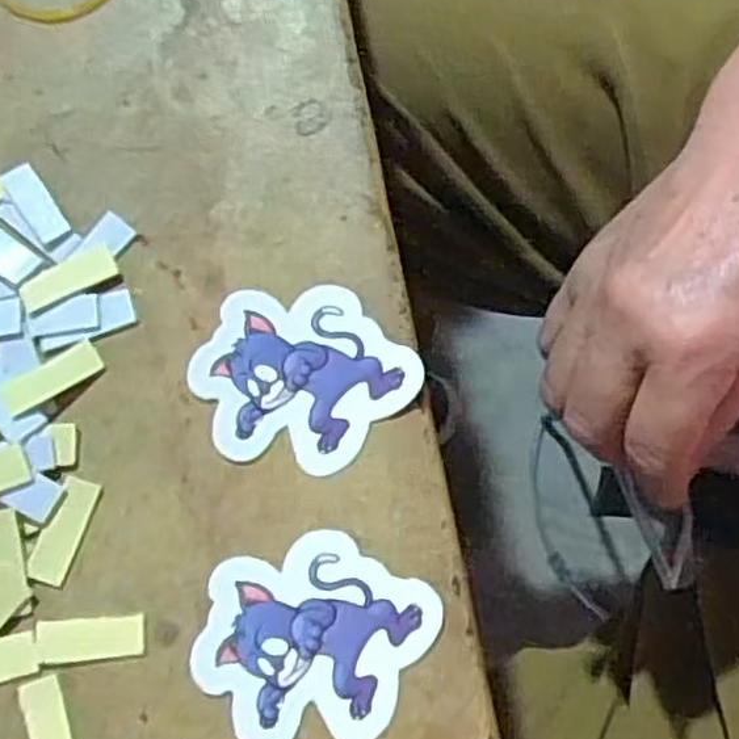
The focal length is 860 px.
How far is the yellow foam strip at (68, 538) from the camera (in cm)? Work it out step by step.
Edge pixels: (85, 480), (39, 584)
True size ≈ 3.1 cm
Size in the image = √((85 − 39)² + (584 − 480)²) = 114 px
Distance = focal length × true size / size in the image = 860 × 3.1 / 114 = 23.4 cm
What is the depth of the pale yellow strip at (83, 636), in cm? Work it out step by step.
Edge pixels: (34, 645), (145, 635)
True size ≈ 2.9 cm
Size in the image = √((145 − 34)² + (645 − 635)²) = 111 px
Distance = focal length × true size / size in the image = 860 × 2.9 / 111 = 22.5 cm
